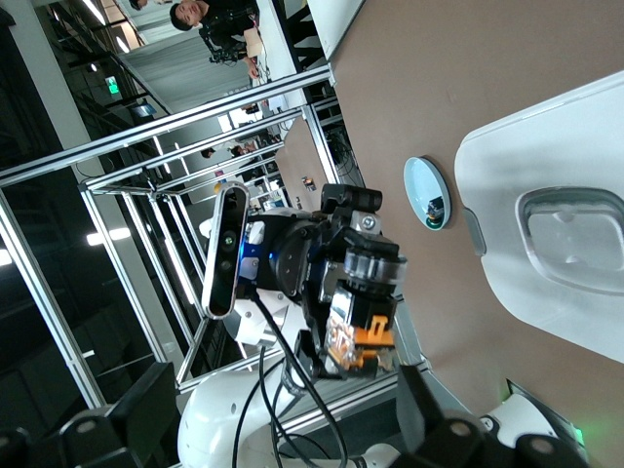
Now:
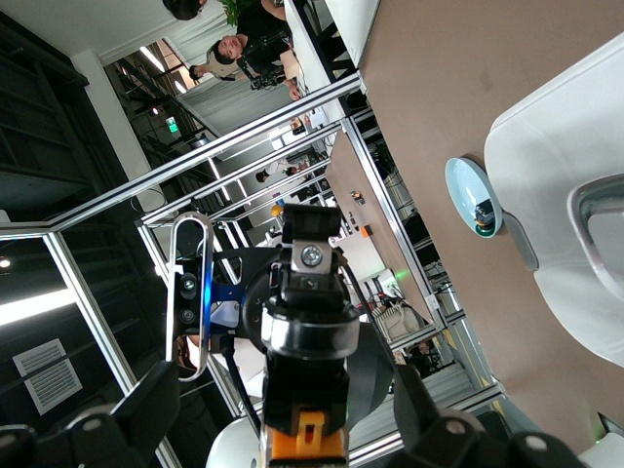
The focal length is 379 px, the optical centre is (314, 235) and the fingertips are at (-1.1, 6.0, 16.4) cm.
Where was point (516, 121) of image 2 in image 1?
[486, 138]
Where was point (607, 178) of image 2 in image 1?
[546, 189]
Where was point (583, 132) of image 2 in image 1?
[533, 154]
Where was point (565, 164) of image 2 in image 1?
[517, 175]
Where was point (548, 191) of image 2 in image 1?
[502, 194]
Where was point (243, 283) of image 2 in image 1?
[265, 243]
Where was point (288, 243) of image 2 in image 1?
[332, 213]
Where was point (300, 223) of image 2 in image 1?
[356, 199]
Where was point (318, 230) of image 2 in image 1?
[368, 206]
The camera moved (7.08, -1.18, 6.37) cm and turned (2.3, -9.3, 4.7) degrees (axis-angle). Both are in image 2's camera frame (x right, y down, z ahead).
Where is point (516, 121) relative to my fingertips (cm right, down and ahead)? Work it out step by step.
Match in image 1: (486, 138)
Lens distortion: small
Without the rotation = (486, 138) rotated by (-2.3, 9.3, -4.7) degrees = (555, 128)
Parallax in x = 555 - 516 = 39 px
Pixels from centre = 555 - 314 = 241 px
Depth = (focal length · move right - pixels from centre · move ahead) / parallax = (379 · 7.08 - 241 · 6.37) / 39 = (2683.32 - 1535.17) / 39 = 1148.15 / 39 = 29.4 cm
Right of the camera ≈ 15.8 cm
Down from the camera ≈ -9.0 cm
Offset = (right, down, depth) - fingertips = (15.8, -9.0, 29.4) - (-1.1, 6.0, 16.4) = (16.9, -15.0, 13.0) cm
If I closed now, would that point be between the fingertips? no
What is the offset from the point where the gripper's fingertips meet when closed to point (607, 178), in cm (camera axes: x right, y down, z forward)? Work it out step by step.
Match in image 1: (546, 189)
Lens distortion: small
Without the rotation = (546, 189) rotated by (-2.3, 9.3, -4.7) degrees = (634, 176)
Parallax in x = 634 - 607 = 27 px
Pixels from centre = 634 - 314 = 320 px
Depth = (focal length · move right - pixels from centre · move ahead) / parallax = (379 · 7.08 - 320 · 6.37) / 27 = (2683.32 - 2038.4) / 27 = 644.92 / 27 = 23.9 cm
Right of the camera ≈ 18.8 cm
Down from the camera ≈ -3.6 cm
Offset = (right, down, depth) - fingertips = (18.8, -3.6, 23.9) - (-1.1, 6.0, 16.4) = (19.9, -9.6, 7.5) cm
If I closed now, would that point be between the fingertips? no
